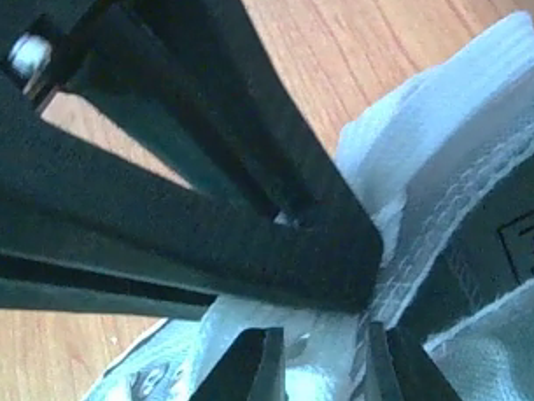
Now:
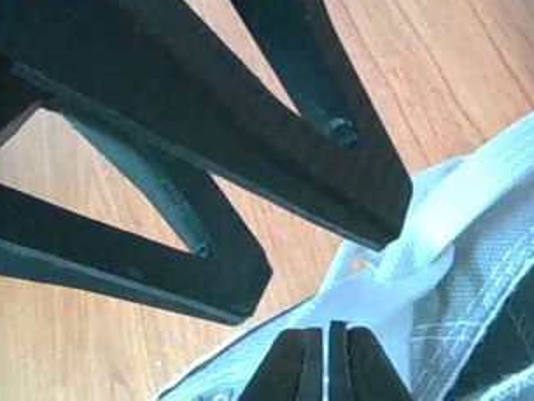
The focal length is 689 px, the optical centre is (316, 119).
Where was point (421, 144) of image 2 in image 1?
[363, 90]
